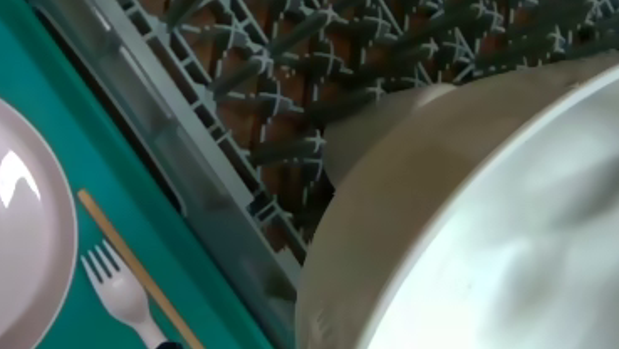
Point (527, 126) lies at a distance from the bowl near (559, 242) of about 0.082 meters.
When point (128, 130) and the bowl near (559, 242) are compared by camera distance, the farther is point (128, 130).
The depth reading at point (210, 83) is 0.354 meters.
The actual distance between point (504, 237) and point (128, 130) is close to 0.251 meters.
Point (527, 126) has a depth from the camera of 0.072 meters.
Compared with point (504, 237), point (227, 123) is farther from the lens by 0.232 meters.
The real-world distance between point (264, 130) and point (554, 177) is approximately 0.259 meters.
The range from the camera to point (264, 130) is 0.373 meters.
